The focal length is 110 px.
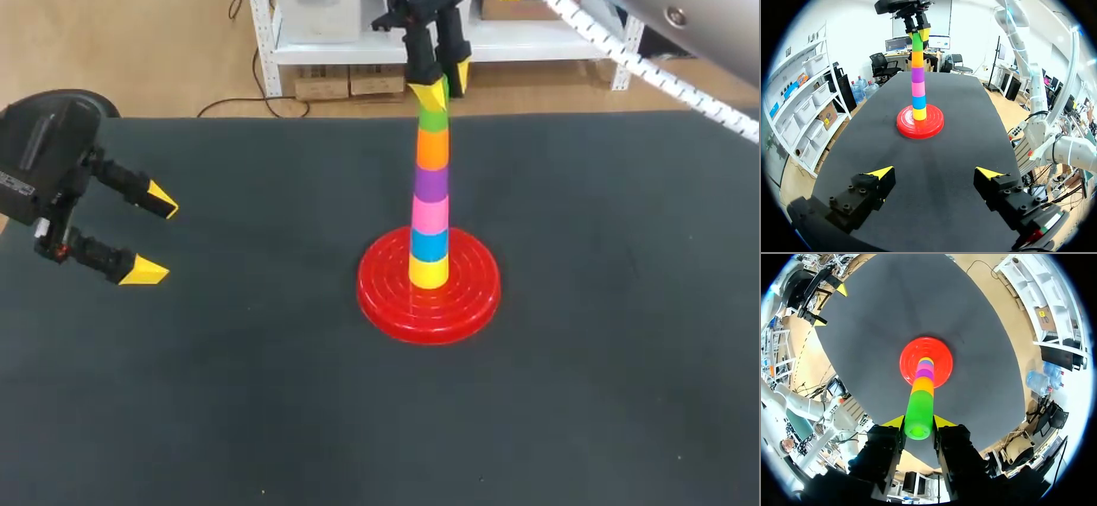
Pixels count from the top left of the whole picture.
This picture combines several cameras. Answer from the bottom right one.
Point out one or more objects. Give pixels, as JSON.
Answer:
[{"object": "green cylinder", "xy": [920, 406]}]

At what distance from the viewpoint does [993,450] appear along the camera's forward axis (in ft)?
4.340

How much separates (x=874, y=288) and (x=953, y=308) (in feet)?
0.986

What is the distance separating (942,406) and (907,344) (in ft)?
0.859

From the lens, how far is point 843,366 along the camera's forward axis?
1.259ft

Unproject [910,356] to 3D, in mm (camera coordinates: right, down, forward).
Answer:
(-38, -63, 339)

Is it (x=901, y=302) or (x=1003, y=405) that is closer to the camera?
(x=901, y=302)

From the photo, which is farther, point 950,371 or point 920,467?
point 920,467

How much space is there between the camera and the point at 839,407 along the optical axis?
0.485 m

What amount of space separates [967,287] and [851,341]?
478 millimetres

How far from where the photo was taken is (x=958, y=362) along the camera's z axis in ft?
1.174

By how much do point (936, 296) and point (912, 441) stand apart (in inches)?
24.24

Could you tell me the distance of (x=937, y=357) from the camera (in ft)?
1.100

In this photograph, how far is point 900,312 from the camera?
12.57 inches

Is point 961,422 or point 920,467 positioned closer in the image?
point 961,422

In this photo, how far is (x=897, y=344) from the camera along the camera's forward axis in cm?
35.1

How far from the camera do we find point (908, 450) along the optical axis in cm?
49.8

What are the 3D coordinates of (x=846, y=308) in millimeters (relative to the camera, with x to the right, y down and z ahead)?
(-312, -278, 311)
